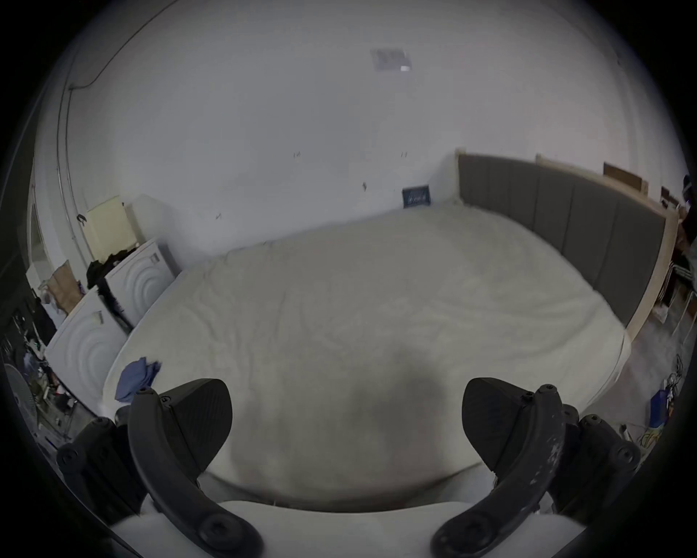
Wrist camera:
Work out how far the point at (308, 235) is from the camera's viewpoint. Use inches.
42.7 inches

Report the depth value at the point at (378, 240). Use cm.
83.3 centimeters

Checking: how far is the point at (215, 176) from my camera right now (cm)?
102.7 centimeters

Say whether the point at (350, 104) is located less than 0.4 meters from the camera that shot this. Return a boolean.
False

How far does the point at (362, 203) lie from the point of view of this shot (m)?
1.194 meters

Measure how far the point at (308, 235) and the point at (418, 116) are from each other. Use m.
0.960 meters

